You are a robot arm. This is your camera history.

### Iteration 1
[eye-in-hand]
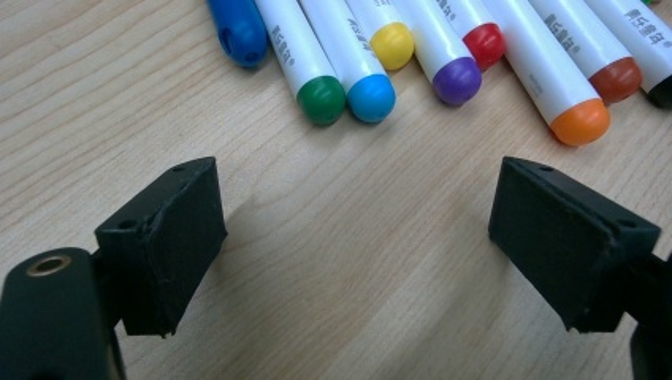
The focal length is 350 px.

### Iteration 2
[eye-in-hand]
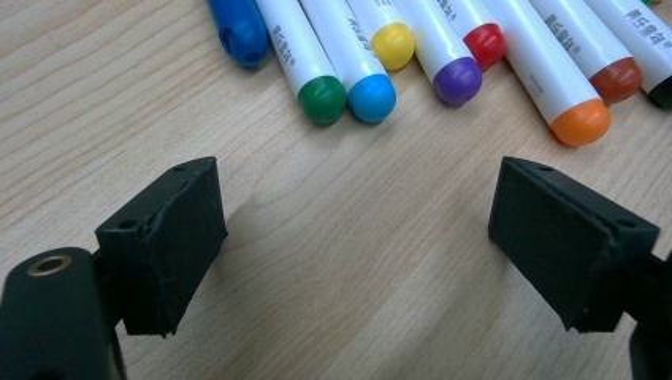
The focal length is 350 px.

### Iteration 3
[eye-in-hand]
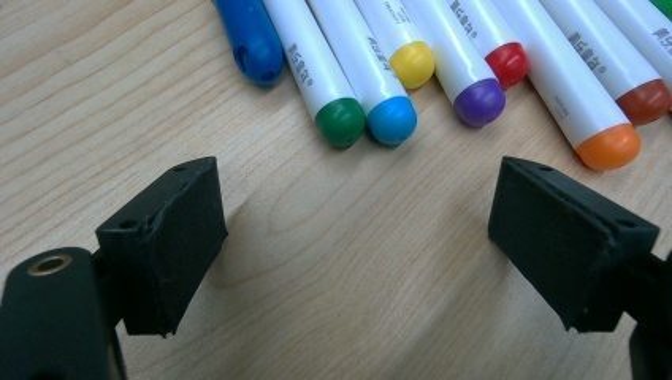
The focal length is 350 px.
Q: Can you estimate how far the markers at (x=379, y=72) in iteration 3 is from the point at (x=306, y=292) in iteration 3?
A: About 3 inches.
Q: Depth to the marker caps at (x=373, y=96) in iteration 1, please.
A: About 4 inches.
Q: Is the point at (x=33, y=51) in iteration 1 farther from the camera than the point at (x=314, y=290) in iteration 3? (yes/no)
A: Yes.
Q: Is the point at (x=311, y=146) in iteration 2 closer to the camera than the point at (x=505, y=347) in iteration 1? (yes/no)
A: No.
